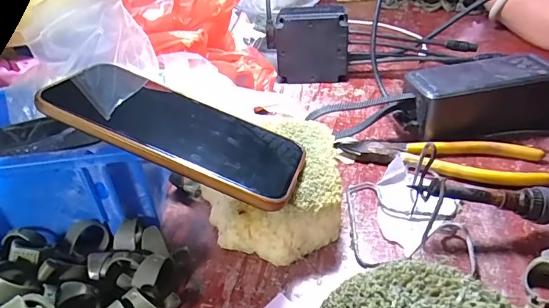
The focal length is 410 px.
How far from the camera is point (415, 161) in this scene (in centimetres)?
33.3

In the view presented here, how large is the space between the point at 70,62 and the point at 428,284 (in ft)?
0.98

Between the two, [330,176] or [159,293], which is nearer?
[159,293]

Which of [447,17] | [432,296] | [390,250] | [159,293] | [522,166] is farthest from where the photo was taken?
[447,17]

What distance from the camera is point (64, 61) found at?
1.083ft

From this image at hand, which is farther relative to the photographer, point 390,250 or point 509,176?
point 509,176

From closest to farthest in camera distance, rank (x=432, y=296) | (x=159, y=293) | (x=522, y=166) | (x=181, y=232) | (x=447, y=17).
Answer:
(x=432, y=296) < (x=159, y=293) < (x=181, y=232) < (x=522, y=166) < (x=447, y=17)

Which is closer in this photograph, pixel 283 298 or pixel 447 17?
pixel 283 298

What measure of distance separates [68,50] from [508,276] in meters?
0.35

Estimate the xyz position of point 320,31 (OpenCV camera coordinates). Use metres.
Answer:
(0.049, -0.131, 0.442)

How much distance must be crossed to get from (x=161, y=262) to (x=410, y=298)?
0.14 metres

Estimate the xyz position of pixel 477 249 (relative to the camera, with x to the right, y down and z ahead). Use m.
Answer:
(0.130, 0.061, 0.266)

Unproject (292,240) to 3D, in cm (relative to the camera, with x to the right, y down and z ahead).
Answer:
(1.1, 5.5, 26.2)

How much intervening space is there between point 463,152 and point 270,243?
19.0cm

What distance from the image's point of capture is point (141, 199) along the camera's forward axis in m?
0.28

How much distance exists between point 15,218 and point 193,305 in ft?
0.46

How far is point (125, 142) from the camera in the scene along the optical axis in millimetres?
237

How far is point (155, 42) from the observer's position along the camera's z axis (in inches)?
14.91

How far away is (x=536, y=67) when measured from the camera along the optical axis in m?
0.36

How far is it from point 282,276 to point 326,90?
25.7cm

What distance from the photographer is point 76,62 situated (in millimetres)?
325

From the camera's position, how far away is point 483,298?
0.19 metres

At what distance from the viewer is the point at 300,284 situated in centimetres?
25.6
